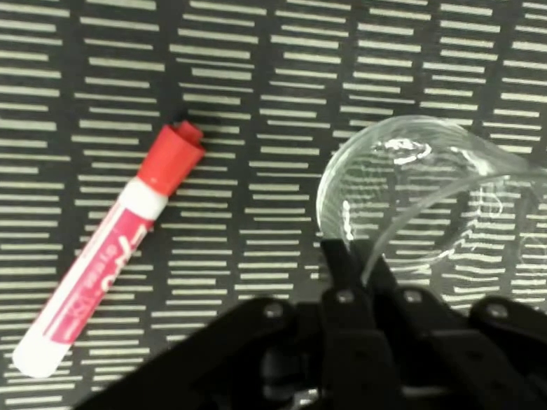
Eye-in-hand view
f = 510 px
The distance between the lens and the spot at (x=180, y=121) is 20.3 cm.
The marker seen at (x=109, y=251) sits 19.6 cm from the camera.
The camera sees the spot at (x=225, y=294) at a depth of 23.3 cm.
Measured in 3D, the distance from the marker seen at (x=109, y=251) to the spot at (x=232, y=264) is 5.7 cm.
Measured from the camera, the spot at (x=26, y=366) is 20.2 cm away.
